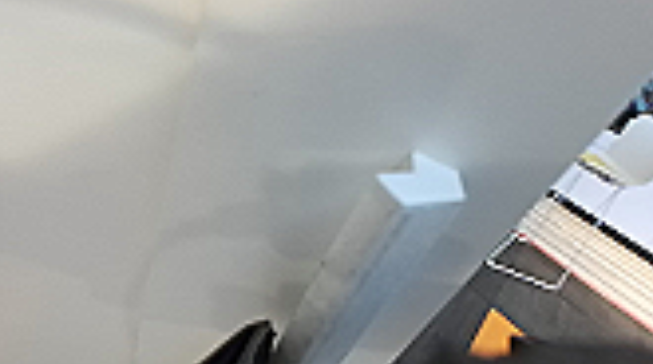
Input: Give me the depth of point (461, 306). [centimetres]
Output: The depth is 172.9 cm.
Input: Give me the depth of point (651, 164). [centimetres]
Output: The depth is 168.8 cm.
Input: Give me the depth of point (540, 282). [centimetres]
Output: The depth is 223.7 cm.
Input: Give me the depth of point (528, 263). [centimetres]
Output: The depth is 239.7 cm.
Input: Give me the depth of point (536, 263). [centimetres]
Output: The depth is 244.3 cm.
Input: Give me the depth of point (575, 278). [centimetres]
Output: The depth is 250.8 cm.
